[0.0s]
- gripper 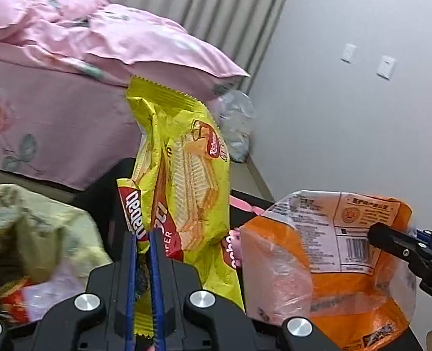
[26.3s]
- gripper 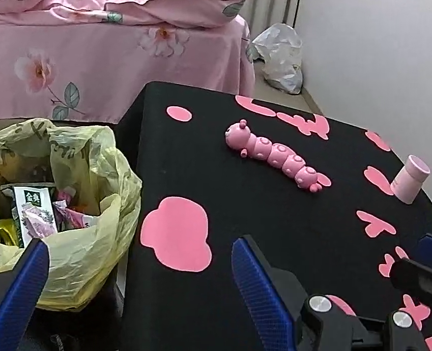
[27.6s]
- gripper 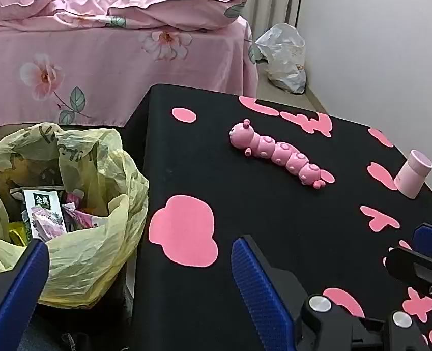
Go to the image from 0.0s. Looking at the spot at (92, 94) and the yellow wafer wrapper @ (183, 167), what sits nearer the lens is the yellow wafer wrapper @ (183, 167).
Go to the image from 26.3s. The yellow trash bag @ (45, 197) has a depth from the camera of 39.0 cm.
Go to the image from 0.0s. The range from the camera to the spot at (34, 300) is 25.8 cm.
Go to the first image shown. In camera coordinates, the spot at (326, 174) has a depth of 140.6 cm.
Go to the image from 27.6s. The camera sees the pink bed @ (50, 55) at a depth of 62.1 cm.
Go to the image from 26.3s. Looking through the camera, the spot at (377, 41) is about 121.4 cm away.
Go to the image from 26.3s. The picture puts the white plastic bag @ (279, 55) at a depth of 192.3 cm.
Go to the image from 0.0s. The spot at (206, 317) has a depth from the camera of 7.5 cm.
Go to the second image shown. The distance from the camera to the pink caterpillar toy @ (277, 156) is 40.3 cm.
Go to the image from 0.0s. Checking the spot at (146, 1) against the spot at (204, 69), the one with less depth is the spot at (204, 69).
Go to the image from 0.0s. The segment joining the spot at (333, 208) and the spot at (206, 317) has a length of 17.6 cm.
